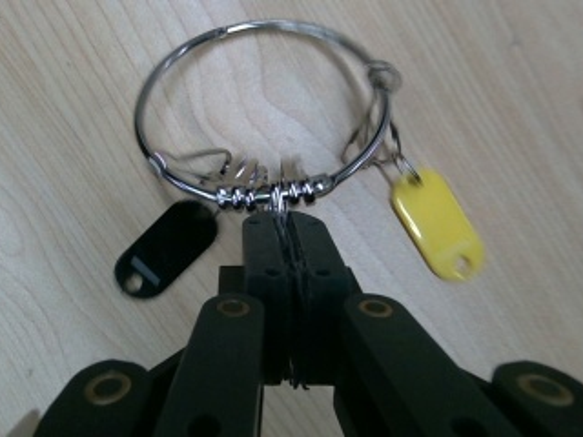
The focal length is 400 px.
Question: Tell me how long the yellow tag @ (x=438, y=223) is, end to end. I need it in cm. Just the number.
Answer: 4.7

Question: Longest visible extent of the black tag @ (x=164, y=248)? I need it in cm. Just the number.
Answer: 4.7

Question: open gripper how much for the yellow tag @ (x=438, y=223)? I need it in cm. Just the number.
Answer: 2.4

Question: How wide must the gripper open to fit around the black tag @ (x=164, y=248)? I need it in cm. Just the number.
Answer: 2.2

